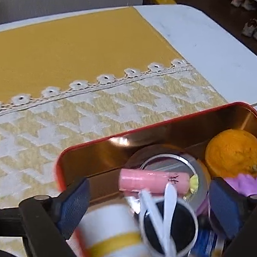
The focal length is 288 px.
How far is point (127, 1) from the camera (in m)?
1.263
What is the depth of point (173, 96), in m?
0.344
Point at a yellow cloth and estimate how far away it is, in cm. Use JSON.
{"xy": [7, 74], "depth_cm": 33.3}
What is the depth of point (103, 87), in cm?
33.7
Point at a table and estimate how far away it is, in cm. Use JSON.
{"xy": [214, 43], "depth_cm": 44.8}
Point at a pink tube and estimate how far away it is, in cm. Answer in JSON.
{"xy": [150, 180], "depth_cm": 20.6}
